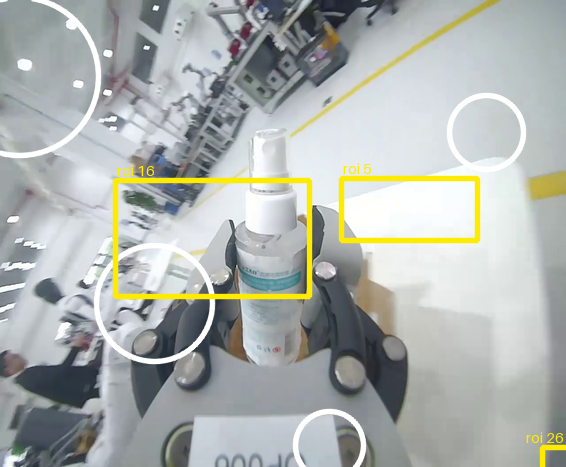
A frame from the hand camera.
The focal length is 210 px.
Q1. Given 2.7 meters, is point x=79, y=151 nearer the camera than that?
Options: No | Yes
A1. No

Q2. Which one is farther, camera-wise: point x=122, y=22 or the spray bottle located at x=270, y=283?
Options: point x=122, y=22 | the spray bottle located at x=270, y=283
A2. point x=122, y=22

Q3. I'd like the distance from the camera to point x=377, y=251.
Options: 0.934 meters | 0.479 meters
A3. 0.479 meters

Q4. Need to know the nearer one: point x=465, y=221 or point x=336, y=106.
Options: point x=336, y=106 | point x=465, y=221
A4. point x=465, y=221

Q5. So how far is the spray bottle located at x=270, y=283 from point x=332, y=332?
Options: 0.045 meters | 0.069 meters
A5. 0.045 meters

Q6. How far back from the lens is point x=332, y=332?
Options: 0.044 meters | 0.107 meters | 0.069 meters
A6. 0.069 meters

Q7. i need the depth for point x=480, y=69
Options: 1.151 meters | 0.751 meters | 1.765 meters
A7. 1.151 meters

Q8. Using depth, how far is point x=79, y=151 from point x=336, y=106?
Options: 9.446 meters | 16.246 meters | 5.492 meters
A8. 5.492 meters

